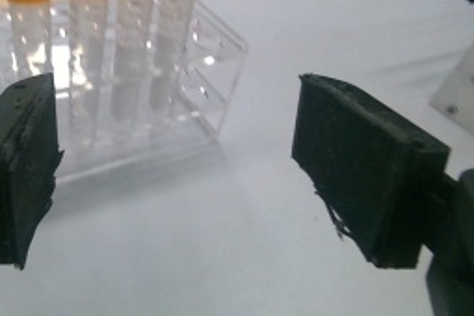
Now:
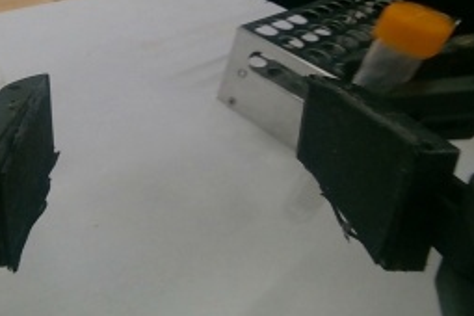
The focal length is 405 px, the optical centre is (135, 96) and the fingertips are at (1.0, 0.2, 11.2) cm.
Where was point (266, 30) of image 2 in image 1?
out of view
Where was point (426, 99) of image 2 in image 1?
out of view
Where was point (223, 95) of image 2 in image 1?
[440, 102]
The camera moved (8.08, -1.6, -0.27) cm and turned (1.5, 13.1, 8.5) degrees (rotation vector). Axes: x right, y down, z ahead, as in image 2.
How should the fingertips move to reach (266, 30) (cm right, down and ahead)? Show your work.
Match in image 1: out of view, so can't triangulate
Depth by eye ≈ 32.9 cm
Right of the camera = (x - centre x) · depth / focal length = (266 - 135) · 32.9 / 405 = 10.6 cm
Down from the camera = (y - centre y) · depth / focal length = (30 - 96) · 32.9 / 405 = -5.4 cm
Offset = (right, down, depth) - fingertips = (10.6, -5.4, 32.9) - (1.0, 0.2, 11.2) = (9.6, -5.6, 21.7) cm
Between the fingers? no
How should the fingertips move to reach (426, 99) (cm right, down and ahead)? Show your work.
Match in image 1: out of view, so can't triangulate
Depth by eye ≈ 13.7 cm
Right of the camera ≈ 10.0 cm
Down from the camera ≈ 0.1 cm
Offset = (right, down, depth) - fingertips = (10.0, 0.1, 13.7) - (1.0, 0.2, 11.2) = (9.0, -0.1, 2.5) cm
Between the fingers? no
